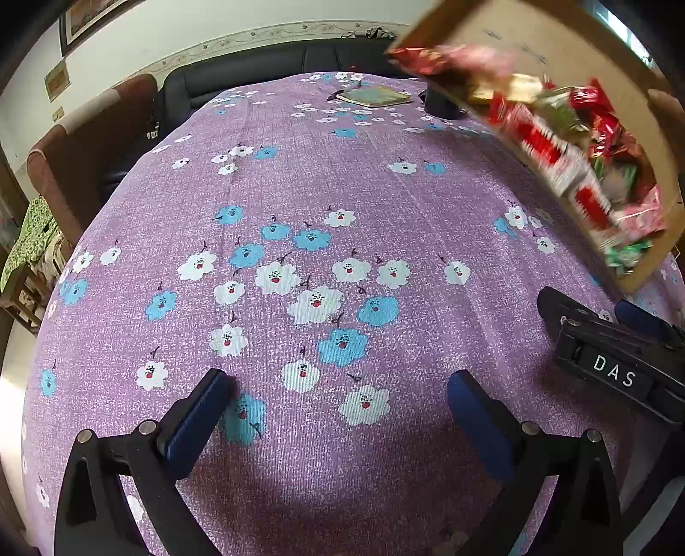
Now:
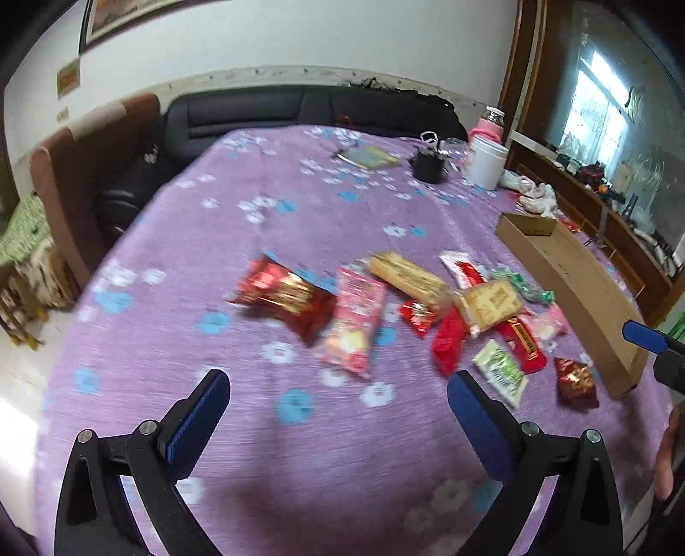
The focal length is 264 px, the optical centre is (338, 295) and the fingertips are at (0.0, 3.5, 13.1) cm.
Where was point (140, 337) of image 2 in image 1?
[91, 329]
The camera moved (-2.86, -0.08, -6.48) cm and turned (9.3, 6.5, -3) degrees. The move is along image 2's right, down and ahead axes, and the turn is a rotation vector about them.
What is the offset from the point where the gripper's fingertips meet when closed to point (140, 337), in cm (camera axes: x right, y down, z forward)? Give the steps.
In image 1: (91, 329)
Lens distortion: too large to triangulate
Depth by eye ≈ 15.9 cm
Right of the camera ≈ -15.2 cm
Down from the camera ≈ 3.2 cm
From the fingertips = (right, down, depth) - fingertips = (-15.2, 3.2, 15.9) - (0.0, 3.5, 13.1) = (-15.2, -0.3, 2.8) cm
Between the fingers? no
